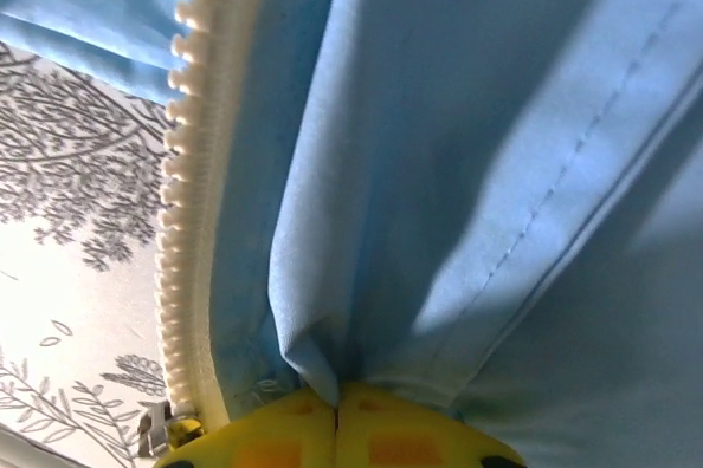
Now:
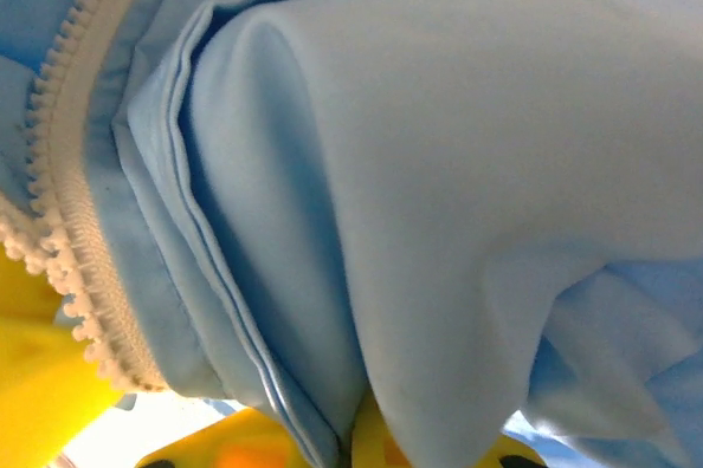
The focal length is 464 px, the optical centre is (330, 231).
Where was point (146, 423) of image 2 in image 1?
[49, 289]
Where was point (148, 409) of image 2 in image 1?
[48, 262]
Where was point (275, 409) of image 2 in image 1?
moved
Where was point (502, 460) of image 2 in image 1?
on the gripper
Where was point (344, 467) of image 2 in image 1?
on the gripper
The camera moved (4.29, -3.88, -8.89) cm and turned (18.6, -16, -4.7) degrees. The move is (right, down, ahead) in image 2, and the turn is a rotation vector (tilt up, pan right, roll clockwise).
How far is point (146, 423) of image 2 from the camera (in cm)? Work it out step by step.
Match in image 1: (49, 289)
Lens distortion: small
Without the rotation = (49, 289) rotated by (-18.6, 16, 4.7) degrees = (180, 419)
Disparity in x = 180 - 146 = 34 px
Pixels from centre = 180 - 330 = -150 px
Depth = (focal length · move right - pixels from centre · move ahead) / disparity = (464 · 4.29 - (-150) · (-8.89)) / 34 = (1990.56 - 1333.5) / 34 = 657.06 / 34 = 19.3 cm
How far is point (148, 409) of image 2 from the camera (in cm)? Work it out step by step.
Match in image 1: (48, 262)
Lens distortion: small
Without the rotation = (48, 262) rotated by (-18.6, 16, 4.7) degrees = (184, 392)
Disparity in x = 184 - 148 = 36 px
Pixels from centre = 184 - 330 = -146 px
Depth = (focal length · move right - pixels from centre · move ahead) / disparity = (464 · 4.29 - (-146) · (-8.89)) / 36 = (1990.56 - 1297.94) / 36 = 692.62 / 36 = 19.2 cm
